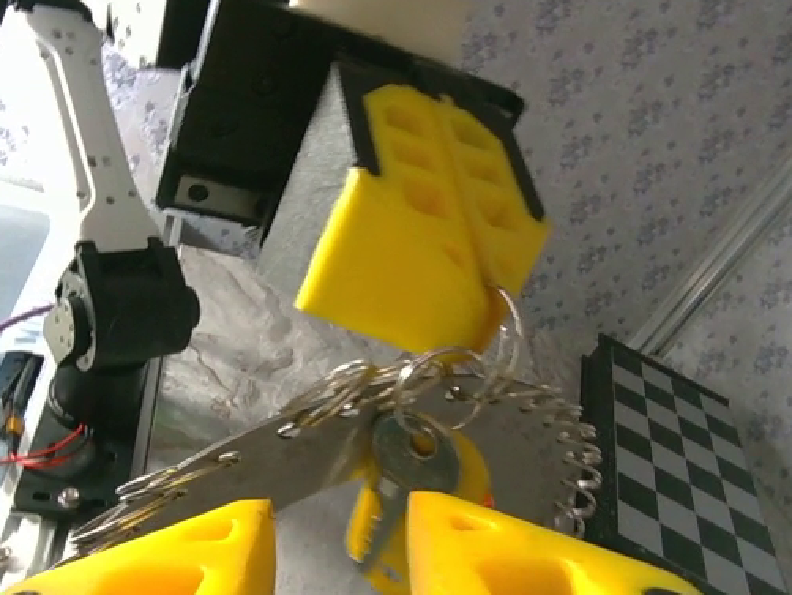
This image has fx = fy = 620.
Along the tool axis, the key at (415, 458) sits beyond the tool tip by 27 millimeters.
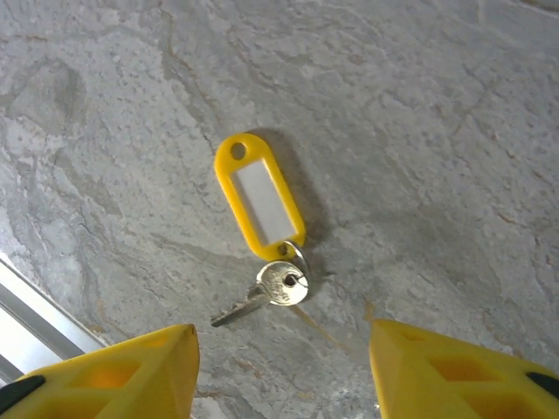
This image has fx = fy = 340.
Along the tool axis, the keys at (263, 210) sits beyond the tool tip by 44 millimeters.
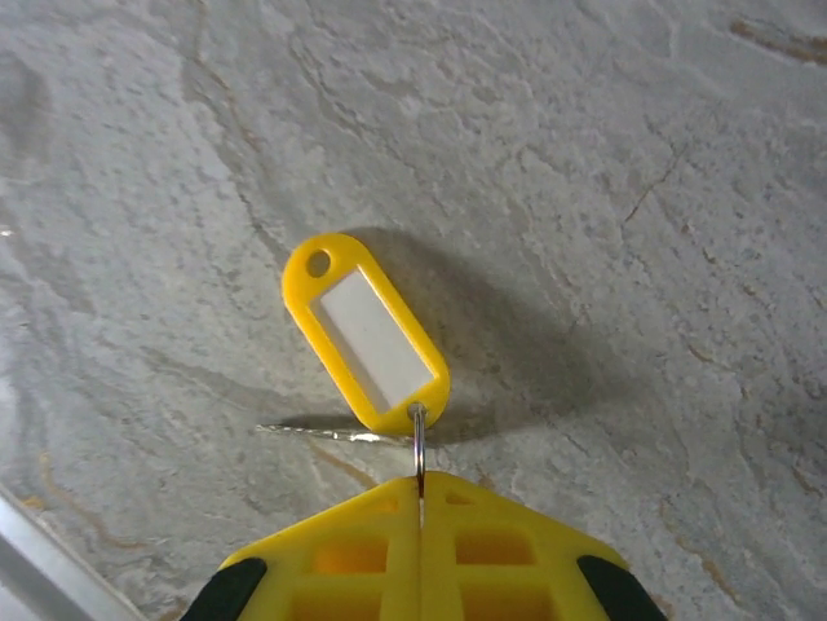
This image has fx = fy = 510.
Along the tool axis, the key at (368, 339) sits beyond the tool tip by 26 millimeters.
